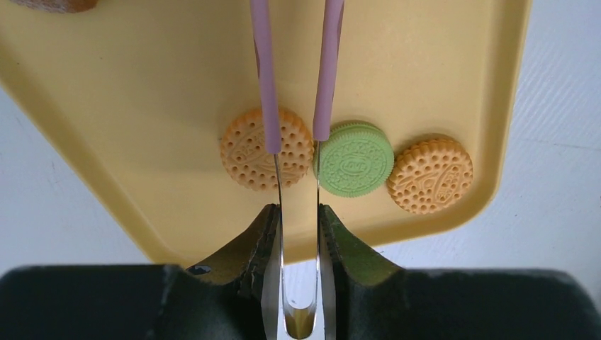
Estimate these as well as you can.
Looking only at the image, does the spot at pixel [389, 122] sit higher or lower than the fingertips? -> In the image, the spot at pixel [389, 122] appears higher than the fingertips.
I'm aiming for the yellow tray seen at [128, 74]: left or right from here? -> Left, as far as I can tell.
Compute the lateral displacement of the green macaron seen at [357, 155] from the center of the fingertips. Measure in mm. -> 29 mm right.
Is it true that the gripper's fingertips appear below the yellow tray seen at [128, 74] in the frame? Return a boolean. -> True.
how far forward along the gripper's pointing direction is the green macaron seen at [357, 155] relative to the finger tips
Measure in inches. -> Around 1.2 in forward.
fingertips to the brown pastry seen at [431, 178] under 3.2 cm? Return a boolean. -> false
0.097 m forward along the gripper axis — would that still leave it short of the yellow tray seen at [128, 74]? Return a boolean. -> false
